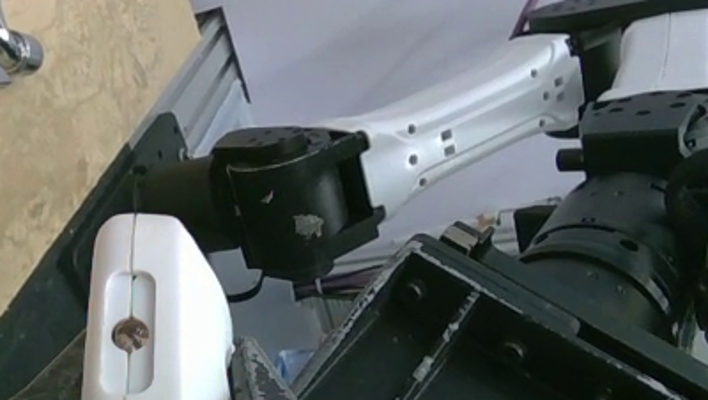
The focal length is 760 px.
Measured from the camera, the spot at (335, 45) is 73 cm away.
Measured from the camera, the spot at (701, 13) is 51 cm away.
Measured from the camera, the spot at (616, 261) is 25 cm away.
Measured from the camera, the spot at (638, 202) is 29 cm away.
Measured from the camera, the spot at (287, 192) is 43 cm away.
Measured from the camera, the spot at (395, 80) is 75 cm away.
